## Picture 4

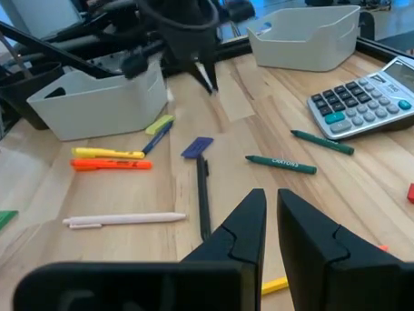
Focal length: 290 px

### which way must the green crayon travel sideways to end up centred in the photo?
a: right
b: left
b

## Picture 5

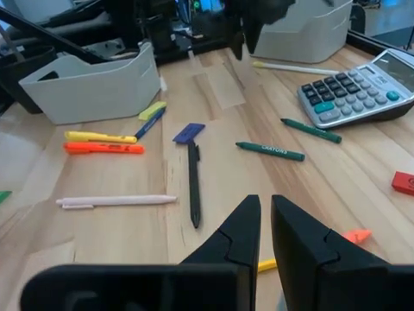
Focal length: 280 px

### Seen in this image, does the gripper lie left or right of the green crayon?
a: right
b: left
b

